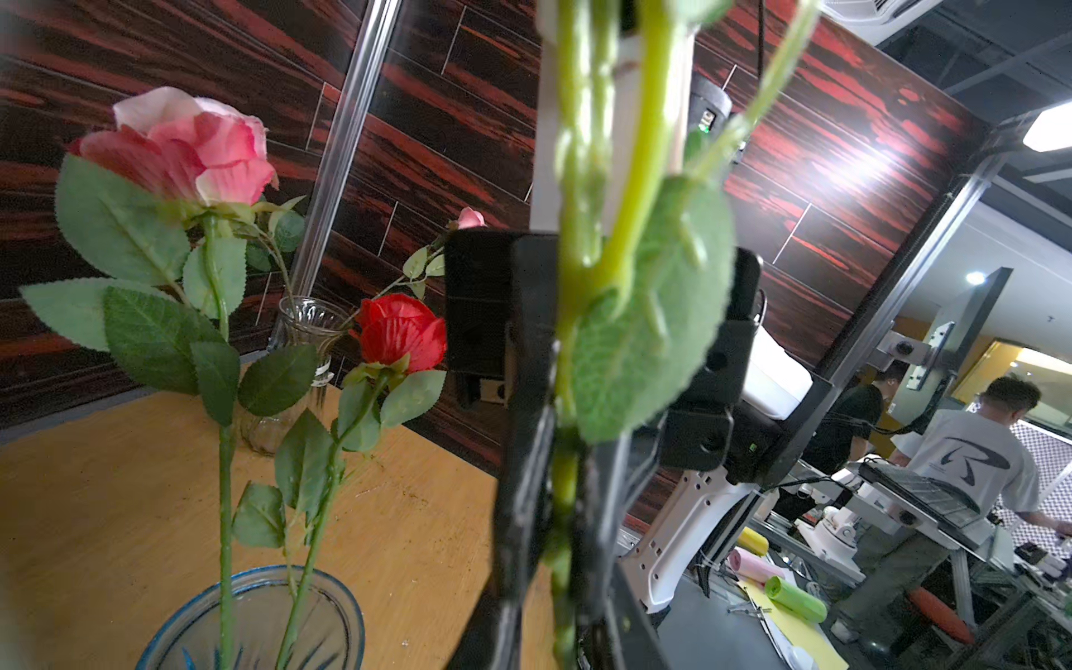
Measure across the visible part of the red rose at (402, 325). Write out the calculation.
Actual span ≈ 5.0 cm
Edge pixels: (394, 361), (410, 297)
Apparent span = √((410 − 394)² + (361 − 297)²) = 66 px
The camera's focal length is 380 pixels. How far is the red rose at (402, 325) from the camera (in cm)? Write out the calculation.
Depth = focal length × actual span / apparent span = 380 × 5.0 / 66 = 28.8 cm
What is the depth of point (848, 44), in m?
0.602
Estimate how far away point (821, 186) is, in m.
0.647
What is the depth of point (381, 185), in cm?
73.2
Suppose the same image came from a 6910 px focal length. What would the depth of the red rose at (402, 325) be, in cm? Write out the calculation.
Depth = focal length × actual span / apparent span = 6910 × 5.0 / 66 = 523.5 cm
